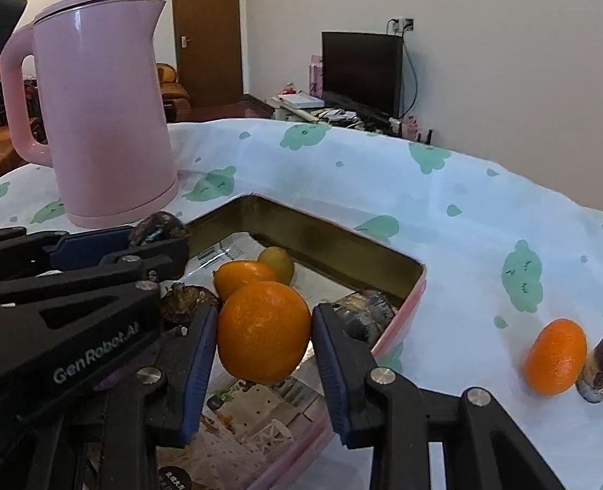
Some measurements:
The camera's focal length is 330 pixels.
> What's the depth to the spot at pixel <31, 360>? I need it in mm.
Around 47 millimeters.
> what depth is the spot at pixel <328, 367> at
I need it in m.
Close to 0.091 meters.
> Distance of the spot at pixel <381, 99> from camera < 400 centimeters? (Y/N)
Y
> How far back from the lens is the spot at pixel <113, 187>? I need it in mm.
I'd estimate 272 millimeters.
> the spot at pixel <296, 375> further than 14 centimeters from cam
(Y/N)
Y
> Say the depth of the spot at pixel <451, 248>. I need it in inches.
That's 10.5 inches.
